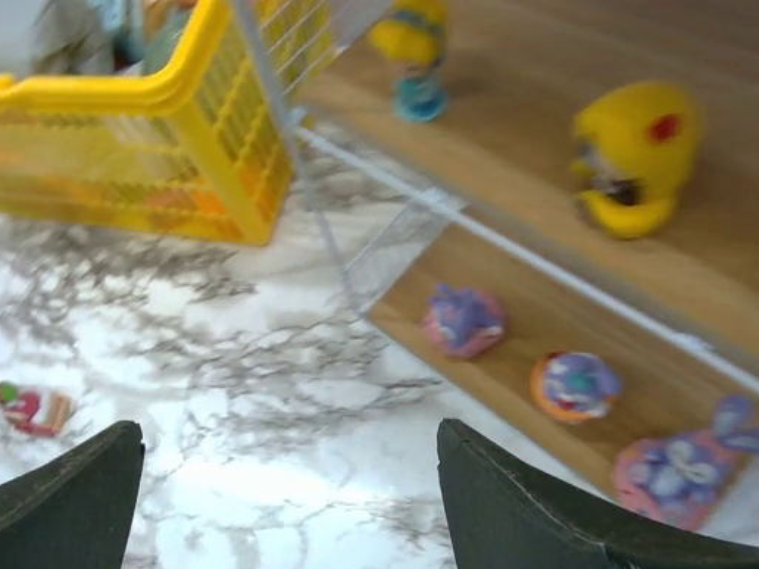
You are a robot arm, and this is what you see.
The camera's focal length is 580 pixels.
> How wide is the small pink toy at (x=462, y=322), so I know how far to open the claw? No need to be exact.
about 0.06 meters
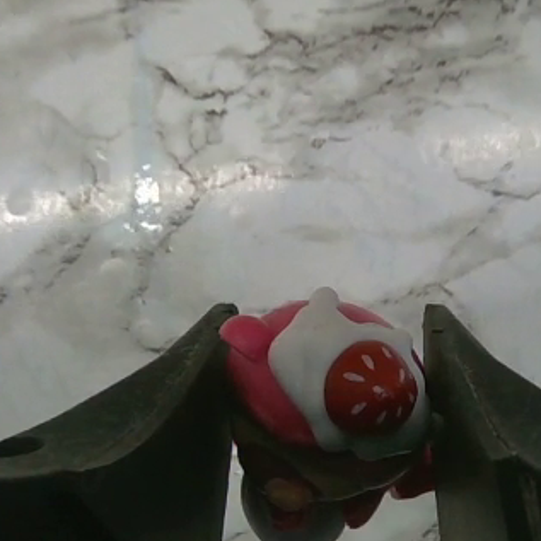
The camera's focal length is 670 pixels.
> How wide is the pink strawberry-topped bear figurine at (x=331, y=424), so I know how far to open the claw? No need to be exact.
about 0.04 meters
